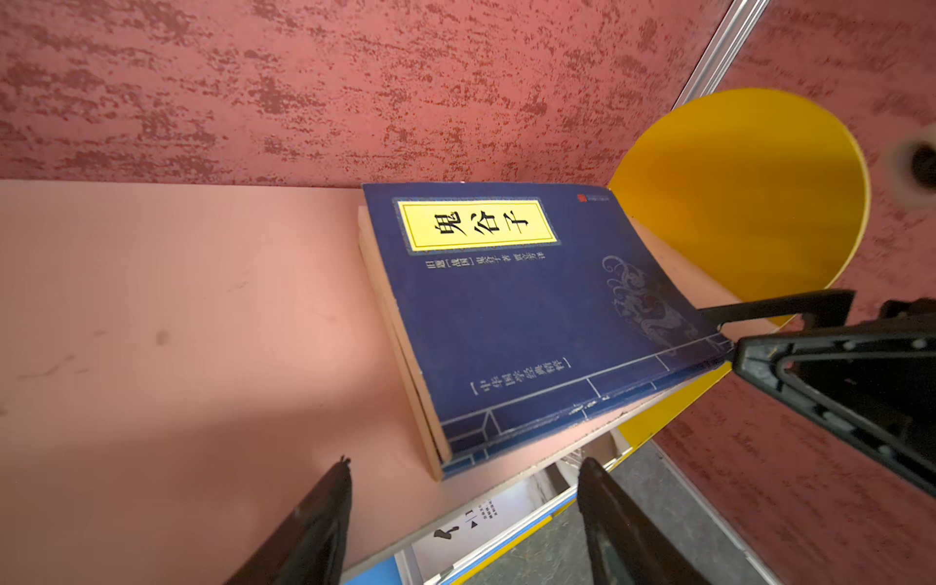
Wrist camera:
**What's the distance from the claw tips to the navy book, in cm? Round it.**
8 cm away.

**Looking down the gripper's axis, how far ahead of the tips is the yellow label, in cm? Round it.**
About 12 cm.

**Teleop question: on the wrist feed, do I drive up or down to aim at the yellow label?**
Up, in the image.

